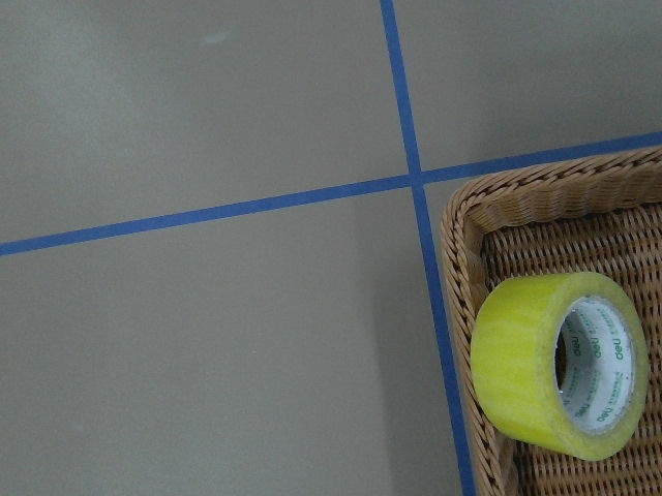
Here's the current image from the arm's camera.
If I drew a straight line from the spot at <259, 45> to the spot at <138, 85>, how long would it be? Use cm. Just the number. Answer: 10.8
depth from camera for the spot at <128, 309>
Use cm. Just the number. Answer: 40.2
Is the spot at <485, 215> farther from the camera than the spot at <138, 85>, or is it the other way around? Answer: spot at <138, 85>
Estimate the camera's range to the spot at <259, 45>. Use cm. Just the number. Answer: 40.0
Find the distance between the spot at <216, 146> and the camera. Use cm. Just the number. Answer: 40.1
distance from camera to the spot at <366, 16>? Use cm. Just the number. Answer: 39.5
